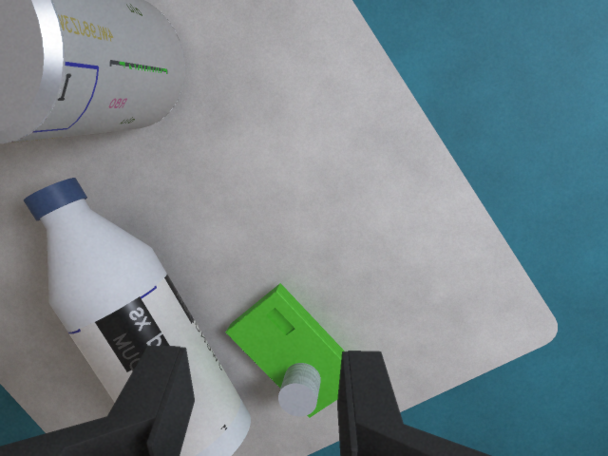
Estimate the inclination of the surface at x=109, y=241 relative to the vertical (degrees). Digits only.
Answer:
18
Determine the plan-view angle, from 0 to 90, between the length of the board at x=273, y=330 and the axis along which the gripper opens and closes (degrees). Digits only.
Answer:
46
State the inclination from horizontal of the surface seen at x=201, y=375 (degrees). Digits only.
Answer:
72
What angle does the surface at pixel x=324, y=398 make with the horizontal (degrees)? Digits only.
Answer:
0
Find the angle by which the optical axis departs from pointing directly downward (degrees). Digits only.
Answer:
19
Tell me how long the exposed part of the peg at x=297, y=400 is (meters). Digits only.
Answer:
0.021
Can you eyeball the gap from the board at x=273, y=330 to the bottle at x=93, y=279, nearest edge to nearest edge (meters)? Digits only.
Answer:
0.013
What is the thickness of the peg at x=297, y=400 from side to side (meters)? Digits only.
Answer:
0.024
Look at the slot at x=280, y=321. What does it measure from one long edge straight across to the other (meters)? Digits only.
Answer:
0.009
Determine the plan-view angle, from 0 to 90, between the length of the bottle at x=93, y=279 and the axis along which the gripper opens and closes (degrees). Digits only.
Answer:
62
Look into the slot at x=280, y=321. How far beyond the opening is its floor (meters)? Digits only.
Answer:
0.003
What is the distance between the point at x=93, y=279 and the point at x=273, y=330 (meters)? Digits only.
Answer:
0.111
